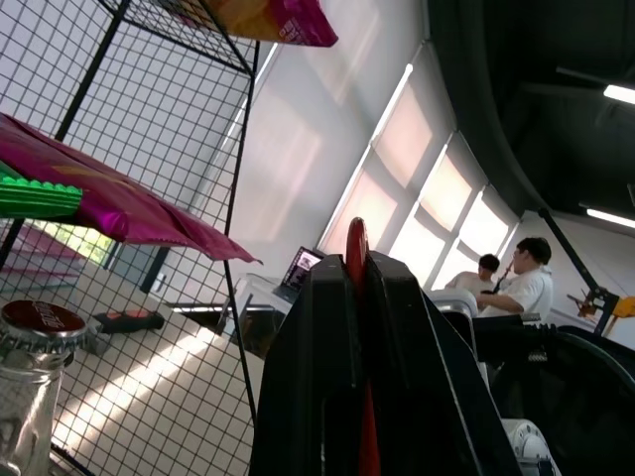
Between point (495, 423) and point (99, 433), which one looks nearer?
point (495, 423)

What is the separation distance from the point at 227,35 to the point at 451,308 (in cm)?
23.8

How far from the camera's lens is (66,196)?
137mm

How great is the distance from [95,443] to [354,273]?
1.166ft

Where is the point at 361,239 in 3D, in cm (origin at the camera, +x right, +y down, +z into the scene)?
(1.0, 0.0, 9.2)

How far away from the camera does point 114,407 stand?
38.3 centimetres

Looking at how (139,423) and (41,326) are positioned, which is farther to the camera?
(139,423)

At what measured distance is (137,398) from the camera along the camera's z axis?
1.350 feet

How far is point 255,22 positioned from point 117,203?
0.171 m

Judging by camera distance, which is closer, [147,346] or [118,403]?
[118,403]

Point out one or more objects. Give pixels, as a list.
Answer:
- glass bottle (30, 397)

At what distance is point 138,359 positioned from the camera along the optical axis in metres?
0.494

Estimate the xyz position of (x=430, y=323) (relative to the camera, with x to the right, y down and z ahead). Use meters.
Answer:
(0.019, 0.014, 0.067)

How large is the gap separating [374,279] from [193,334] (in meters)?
0.624

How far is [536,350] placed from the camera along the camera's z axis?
17.6cm

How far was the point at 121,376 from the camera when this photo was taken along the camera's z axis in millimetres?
441

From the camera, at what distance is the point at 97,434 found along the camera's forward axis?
33.9 centimetres

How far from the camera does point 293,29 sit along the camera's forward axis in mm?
275
